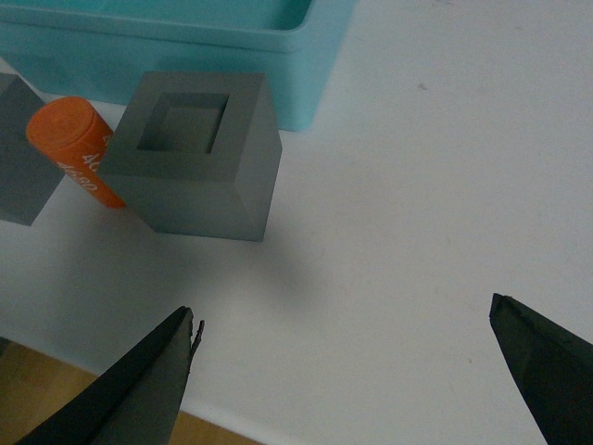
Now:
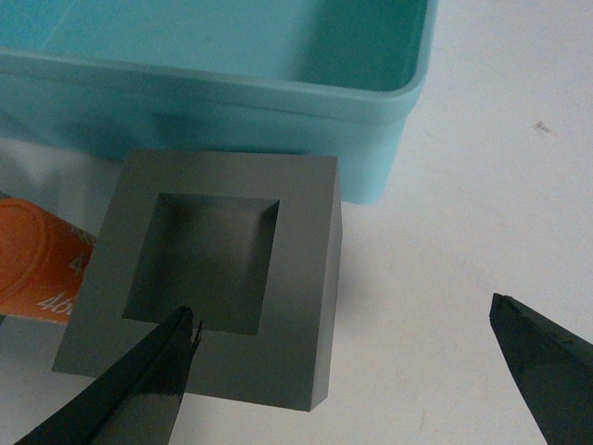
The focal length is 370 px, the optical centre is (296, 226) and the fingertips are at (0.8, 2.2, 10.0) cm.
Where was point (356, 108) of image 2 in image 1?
[271, 40]
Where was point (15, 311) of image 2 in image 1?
[68, 161]
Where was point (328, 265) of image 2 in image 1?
[253, 132]
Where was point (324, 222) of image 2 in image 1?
[252, 107]
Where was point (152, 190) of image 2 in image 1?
[156, 91]
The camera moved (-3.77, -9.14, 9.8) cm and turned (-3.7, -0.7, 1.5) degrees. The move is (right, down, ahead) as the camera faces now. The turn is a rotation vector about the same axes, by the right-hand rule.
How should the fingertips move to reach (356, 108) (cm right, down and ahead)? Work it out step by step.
Match in image 1: (271, 40)
Lens distortion: small
Corrected for the turn = (271, 40) rotated by (3.7, 0.7, -1.5) degrees = (269, 10)
Shift in y = 10 - 108 = -98 px
Pixels from centre = 10 - 226 = -216 px
Depth = (focal length * move down - pixels from centre * move ahead) / shift = (370 * (-9.14) - (-216) * 9.8) / (-98) = (-3381.8 - (-2116.8)) / (-98) = -1265 / (-98) = 12.9 cm
Right of the camera = (x - centre x) * depth / focal length = (356 - 296) * 12.9 / 370 = 2.1 cm
Down from the camera = (y - centre y) * depth / focal length = (108 - 226) * 12.9 / 370 = -4.1 cm
From the fingertips = (right, down, depth) - fingertips = (2.1, -4.1, 12.9) - (0.8, 2.2, 10.0) = (1.3, -6.3, 2.9) cm
Between the fingers? no
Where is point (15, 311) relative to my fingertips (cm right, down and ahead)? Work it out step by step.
Match in image 1: (68, 161)
Lens distortion: small
Corrected for the turn = (68, 161) rotated by (3.7, 0.7, -1.5) degrees = (69, 143)
Shift in y = 143 - 311 = -168 px
Pixels from centre = 143 - 226 = -83 px
Depth = (focal length * move down - pixels from centre * move ahead) / shift = (370 * (-9.14) - (-83) * 9.8) / (-168) = (-3381.8 - (-813.4)) / (-168) = -2568.4 / (-168) = 15.3 cm
Right of the camera ≈ -11.8 cm
Down from the camera ≈ 3.5 cm
From the fingertips = (right, down, depth) - fingertips = (-11.8, 3.5, 15.3) - (0.8, 2.2, 10.0) = (-12.6, 1.3, 5.3) cm
Between the fingers? no
